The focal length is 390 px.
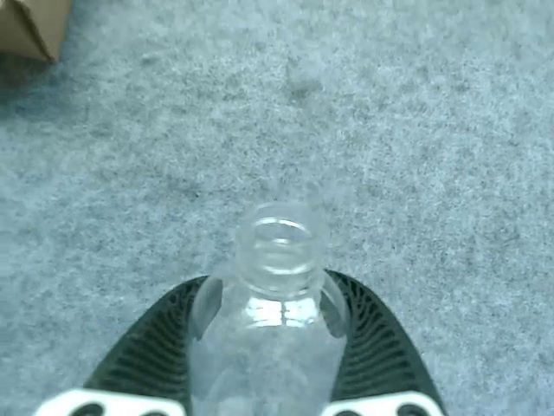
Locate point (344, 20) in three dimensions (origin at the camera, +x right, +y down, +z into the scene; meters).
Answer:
(0.027, -0.087, 0.180)

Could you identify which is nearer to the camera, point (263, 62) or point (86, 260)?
point (86, 260)

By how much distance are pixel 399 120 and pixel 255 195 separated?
7.7cm

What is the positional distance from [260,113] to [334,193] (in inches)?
1.85

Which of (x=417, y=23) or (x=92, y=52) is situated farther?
(x=417, y=23)

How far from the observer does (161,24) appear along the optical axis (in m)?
0.160

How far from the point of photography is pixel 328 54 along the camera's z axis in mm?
176

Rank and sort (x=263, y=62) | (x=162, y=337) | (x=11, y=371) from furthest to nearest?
(x=263, y=62), (x=11, y=371), (x=162, y=337)

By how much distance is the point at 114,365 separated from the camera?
0.079 metres

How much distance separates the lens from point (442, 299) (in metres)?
0.179

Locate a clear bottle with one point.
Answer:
(279,261)

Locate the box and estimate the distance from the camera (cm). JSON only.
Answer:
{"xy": [30, 26], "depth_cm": 12.2}

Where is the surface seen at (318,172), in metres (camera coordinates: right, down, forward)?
(0.014, -0.016, 0.170)

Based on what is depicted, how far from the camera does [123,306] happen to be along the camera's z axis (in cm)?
14.7

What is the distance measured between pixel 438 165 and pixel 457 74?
4.8 centimetres

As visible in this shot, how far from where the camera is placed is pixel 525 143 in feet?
0.650

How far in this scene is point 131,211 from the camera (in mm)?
150

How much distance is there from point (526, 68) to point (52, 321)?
0.246 metres

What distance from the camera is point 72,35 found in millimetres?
151
